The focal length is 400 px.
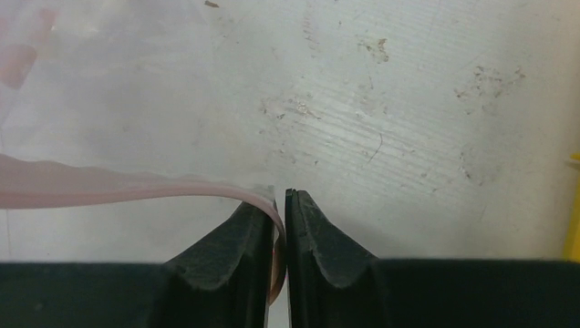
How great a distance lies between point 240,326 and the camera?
2.78 inches

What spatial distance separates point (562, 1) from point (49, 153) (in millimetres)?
366

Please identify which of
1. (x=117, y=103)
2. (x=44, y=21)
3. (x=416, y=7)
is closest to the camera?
(x=416, y=7)

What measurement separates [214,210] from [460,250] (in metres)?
0.15

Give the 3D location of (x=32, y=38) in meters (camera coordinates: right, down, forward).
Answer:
(-0.217, -0.106, 0.325)

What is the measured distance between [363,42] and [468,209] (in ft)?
0.39

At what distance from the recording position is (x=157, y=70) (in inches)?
11.36

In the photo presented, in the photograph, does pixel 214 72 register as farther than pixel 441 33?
Yes

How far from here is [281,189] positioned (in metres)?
0.26

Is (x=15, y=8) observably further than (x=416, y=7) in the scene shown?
Yes

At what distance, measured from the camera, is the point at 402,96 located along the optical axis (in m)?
0.24

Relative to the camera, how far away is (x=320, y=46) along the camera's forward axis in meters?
0.26

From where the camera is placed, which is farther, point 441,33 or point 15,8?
point 15,8

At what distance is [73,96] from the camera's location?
308 mm

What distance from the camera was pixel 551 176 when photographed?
21.3 cm

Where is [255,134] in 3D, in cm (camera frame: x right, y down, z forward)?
(-2.3, -2.0, 26.3)

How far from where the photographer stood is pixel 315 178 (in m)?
0.25

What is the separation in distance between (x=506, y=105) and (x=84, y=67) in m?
0.30

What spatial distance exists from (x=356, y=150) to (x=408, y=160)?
0.103 ft

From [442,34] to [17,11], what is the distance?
347 millimetres

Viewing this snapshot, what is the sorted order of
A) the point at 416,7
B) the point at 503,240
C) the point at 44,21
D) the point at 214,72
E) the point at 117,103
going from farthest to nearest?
the point at 44,21 → the point at 117,103 → the point at 214,72 → the point at 416,7 → the point at 503,240

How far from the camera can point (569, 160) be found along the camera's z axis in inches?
8.31

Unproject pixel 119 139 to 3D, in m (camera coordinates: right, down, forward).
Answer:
(-0.127, -0.018, 0.293)
